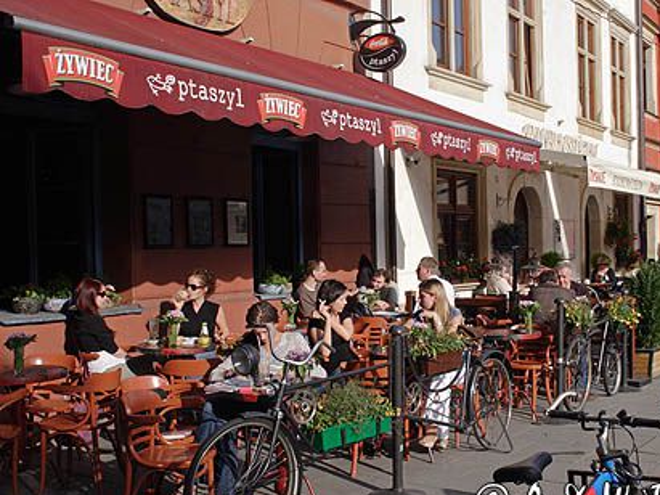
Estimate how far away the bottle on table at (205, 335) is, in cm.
749.2
